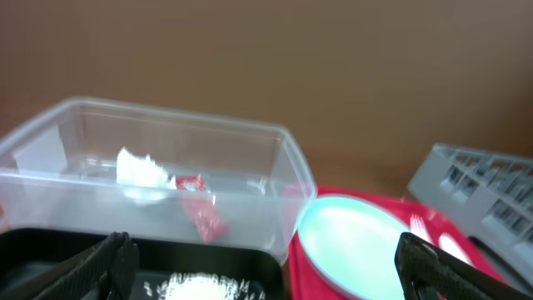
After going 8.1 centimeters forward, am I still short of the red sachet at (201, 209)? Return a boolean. true
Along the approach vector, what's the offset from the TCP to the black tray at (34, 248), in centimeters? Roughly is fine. Something like 12 centimeters.
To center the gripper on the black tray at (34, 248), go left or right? Left, no doubt.
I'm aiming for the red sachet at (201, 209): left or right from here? My answer: left.
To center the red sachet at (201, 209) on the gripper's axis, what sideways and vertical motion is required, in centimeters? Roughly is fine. The sideways and vertical offset from the gripper's axis to the red sachet at (201, 209) is 6 centimeters to the left and 9 centimeters down.
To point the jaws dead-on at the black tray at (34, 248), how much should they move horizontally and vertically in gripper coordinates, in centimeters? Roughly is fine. Go 22 centimeters to the left and 12 centimeters down.
